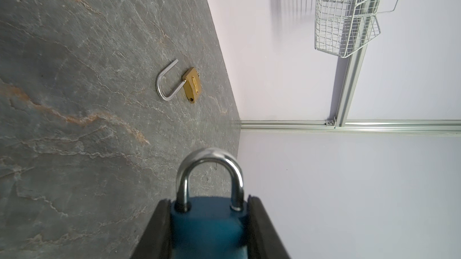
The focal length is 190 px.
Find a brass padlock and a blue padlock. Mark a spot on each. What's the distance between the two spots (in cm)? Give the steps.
Brass padlock: pixel (193, 85), depth ≈ 38.3 cm
Blue padlock: pixel (208, 220), depth ≈ 7.7 cm
Gap in the image plane ≈ 8.0 cm
Depth gap = 38.3 - 7.7 = 30.6 cm
Total distance = sqrt(gap in the image plane^2 + depth gap^2) = sqrt(8.0^2 + 30.6^2) = 31.6 cm
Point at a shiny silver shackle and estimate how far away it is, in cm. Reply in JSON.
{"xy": [215, 155], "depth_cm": 9.1}
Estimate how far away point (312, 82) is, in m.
0.684
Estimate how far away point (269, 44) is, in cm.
61.5
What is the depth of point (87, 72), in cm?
19.5
